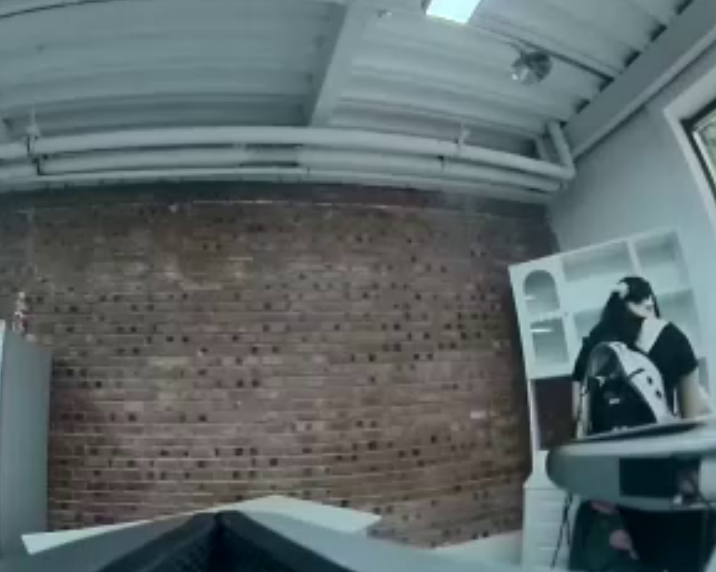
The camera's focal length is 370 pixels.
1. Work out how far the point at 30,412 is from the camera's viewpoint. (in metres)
Maybe 1.096 m.
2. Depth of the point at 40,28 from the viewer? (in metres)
1.098 m.
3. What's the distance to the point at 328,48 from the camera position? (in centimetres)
I'd estimate 163.3 cm.
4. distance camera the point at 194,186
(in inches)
Maybe 77.0 in.
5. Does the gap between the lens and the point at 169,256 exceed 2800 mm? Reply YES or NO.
NO
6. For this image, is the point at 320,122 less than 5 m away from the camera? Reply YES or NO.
YES
